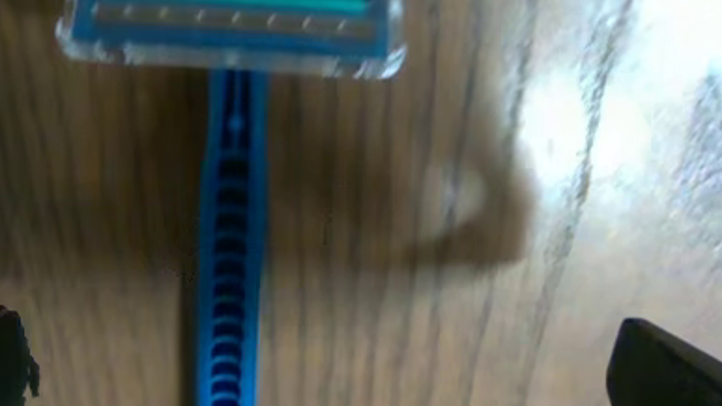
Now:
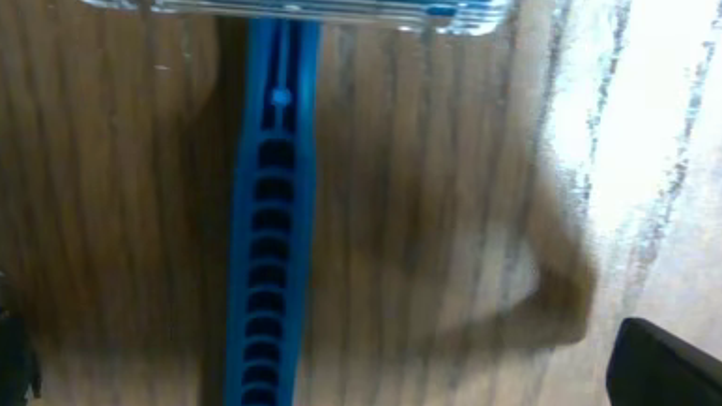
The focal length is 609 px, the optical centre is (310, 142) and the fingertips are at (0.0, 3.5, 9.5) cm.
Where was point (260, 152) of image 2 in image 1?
[220, 166]
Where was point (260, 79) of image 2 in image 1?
[219, 107]
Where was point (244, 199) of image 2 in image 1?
[208, 203]
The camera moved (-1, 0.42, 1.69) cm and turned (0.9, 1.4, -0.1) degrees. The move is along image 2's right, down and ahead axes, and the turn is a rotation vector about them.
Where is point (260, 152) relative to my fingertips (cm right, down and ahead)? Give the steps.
Same point in image 1: (220, 166)
Lens distortion: small
With the camera's turn undone = (220, 166) rotated by (-0.9, -1.4, 0.1) degrees = (205, 176)
Parallax in x = 205 − 260 = -55 px
Pixels from centre = 205 − 310 = -105 px
Depth = (focal length × move right − pixels from centre × move ahead) / parallax = (609 × (-1) − (-105) × 1.69) / (-55) = (-609 − (-177.45)) / (-55) = -431.55 / (-55) = 7.8 cm
Right of the camera = (x − centre x) × depth / focal length = (260 − 310) × 7.8 / 609 = -0.6 cm
Down from the camera = (y − centre y) × depth / focal length = (152 − 142) × 7.8 / 609 = 0.1 cm
From the fingertips = (right, down, depth) − fingertips = (-0.6, 0.1, 7.8) − (0.0, 3.5, 9.5) = (-0.6, -3.4, -1.7) cm
Between the fingers? no
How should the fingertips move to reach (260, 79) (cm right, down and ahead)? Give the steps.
Same point in image 1: (219, 107)
Lens distortion: small
With the camera's turn undone = (219, 107) rotated by (-0.9, -1.4, 0.1) degrees = (204, 116)
Parallax in x = 204 − 260 = -56 px
Pixels from centre = 204 − 310 = -106 px
Depth = (focal length × move right − pixels from centre × move ahead) / parallax = (609 × (-1) − (-106) × 1.69) / (-56) = (-609 − (-179.14)) / (-56) = -429.86 / (-56) = 7.7 cm
Right of the camera = (x − centre x) × depth / focal length = (260 − 310) × 7.7 / 609 = -0.6 cm
Down from the camera = (y − centre y) × depth / focal length = (79 − 142) × 7.7 / 609 = -0.8 cm
From the fingertips = (right, down, depth) − fingertips = (-0.6, -0.8, 7.7) − (0.0, 3.5, 9.5) = (-0.6, -4.3, -1.8) cm
Between the fingers? no
